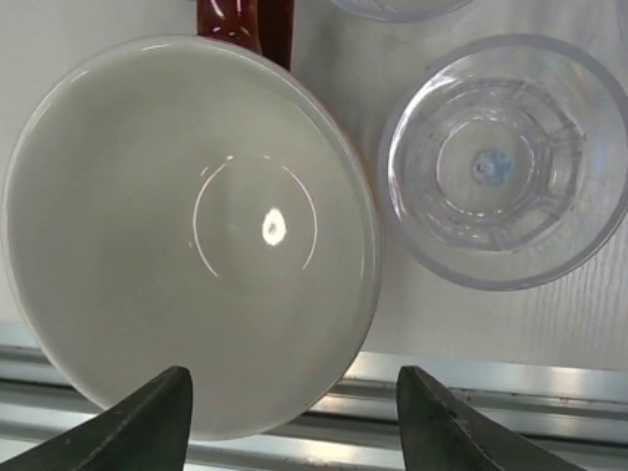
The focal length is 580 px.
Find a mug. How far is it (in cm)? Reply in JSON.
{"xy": [191, 227], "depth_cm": 23.2}
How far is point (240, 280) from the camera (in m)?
0.23
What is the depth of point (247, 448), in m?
0.26
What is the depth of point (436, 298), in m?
0.23
